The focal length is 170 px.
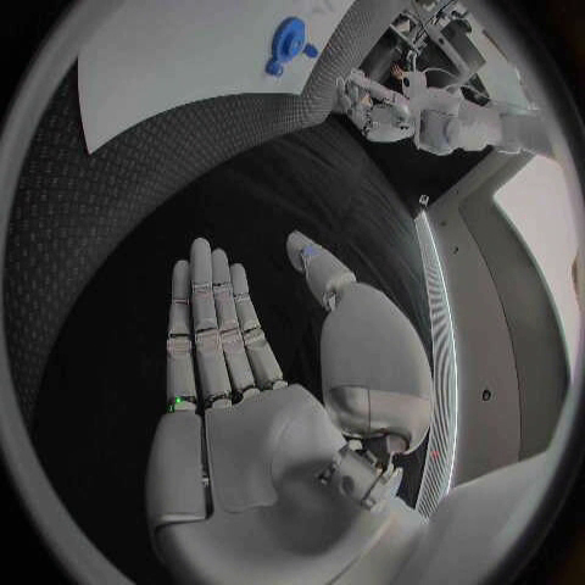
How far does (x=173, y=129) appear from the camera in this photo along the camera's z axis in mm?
119
